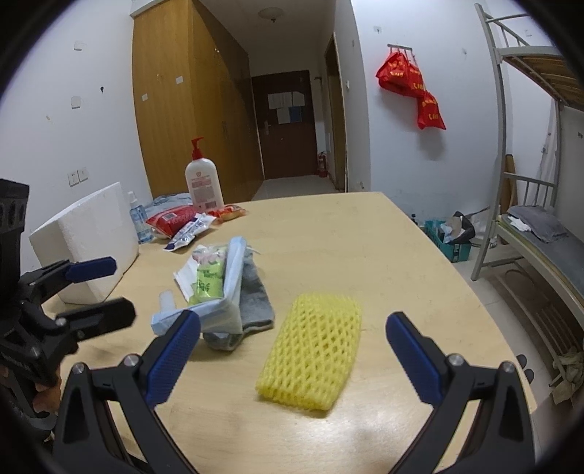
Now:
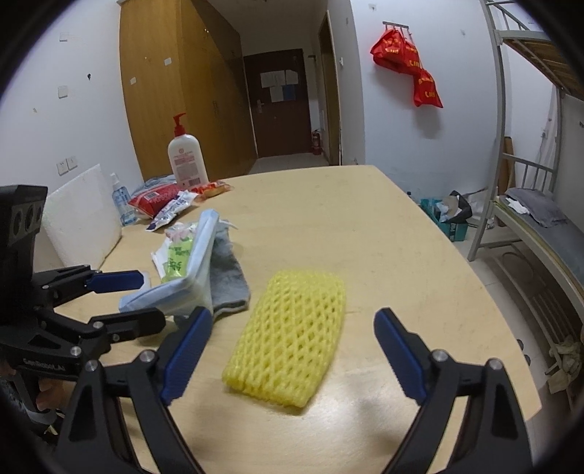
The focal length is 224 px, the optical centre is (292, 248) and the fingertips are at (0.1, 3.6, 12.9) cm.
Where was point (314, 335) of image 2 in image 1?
[337, 348]
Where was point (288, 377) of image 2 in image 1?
[317, 383]
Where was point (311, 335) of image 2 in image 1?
[335, 348]
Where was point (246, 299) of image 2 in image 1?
[272, 319]
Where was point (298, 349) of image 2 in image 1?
[325, 360]
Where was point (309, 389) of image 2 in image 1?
[333, 393]
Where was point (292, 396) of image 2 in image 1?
[320, 399]
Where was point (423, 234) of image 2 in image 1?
[428, 259]
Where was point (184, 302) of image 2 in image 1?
[219, 321]
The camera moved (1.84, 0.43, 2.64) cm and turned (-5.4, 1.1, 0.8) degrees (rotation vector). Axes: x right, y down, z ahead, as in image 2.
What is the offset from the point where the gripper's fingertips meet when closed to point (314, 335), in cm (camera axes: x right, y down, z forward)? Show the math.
Match in image 1: (337, 348)
Lens distortion: too large to triangulate
Estimated depth ≈ 14.3 cm
Right of the camera ≈ 1.5 cm
Down from the camera ≈ 5.9 cm
Offset = (right, down, depth) − fingertips = (1.5, 5.9, 14.3) − (0.1, 3.6, 12.9) = (1.4, 2.3, 1.4) cm
Between the fingers? no
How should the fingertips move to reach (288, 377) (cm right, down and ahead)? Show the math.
Match in image 1: (317, 383)
Lens distortion: too large to triangulate
Estimated depth ≈ 11.8 cm
Right of the camera ≈ -0.3 cm
Down from the camera ≈ 7.7 cm
Offset = (right, down, depth) − fingertips = (-0.3, 7.7, 11.8) − (0.1, 3.6, 12.9) = (-0.4, 4.1, -1.1) cm
Between the fingers? no
